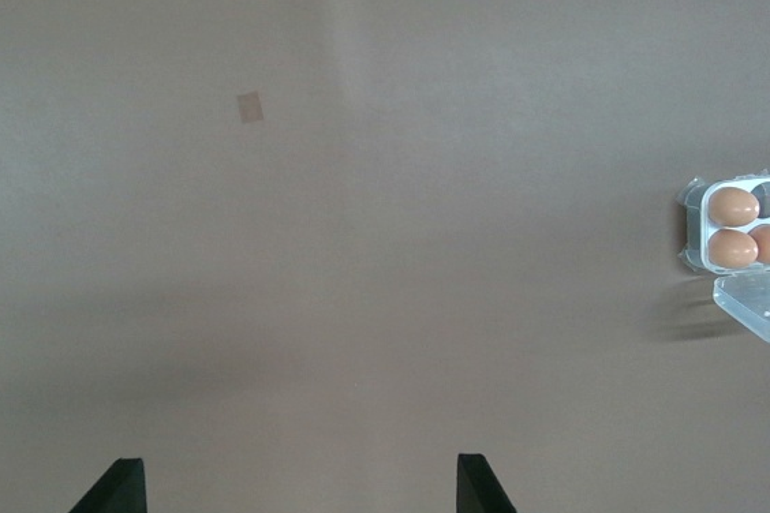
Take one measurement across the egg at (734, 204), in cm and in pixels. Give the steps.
Physical size ≈ 4.0 cm
Opposite edges: (734, 187), (734, 225)
Size in pixels = 225 − 187 = 38 px
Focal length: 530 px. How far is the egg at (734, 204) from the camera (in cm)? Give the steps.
Depth = focal length × physical size ÷ size in pixels = 530 × 4.0 ÷ 38 = 55.8 cm
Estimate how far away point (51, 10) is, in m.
0.530
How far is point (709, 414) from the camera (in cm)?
63.0
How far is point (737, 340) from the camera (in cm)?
61.6
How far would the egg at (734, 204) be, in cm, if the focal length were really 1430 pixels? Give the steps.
Depth = focal length × physical size ÷ size in pixels = 1430 × 4.0 ÷ 38 = 150.5 cm
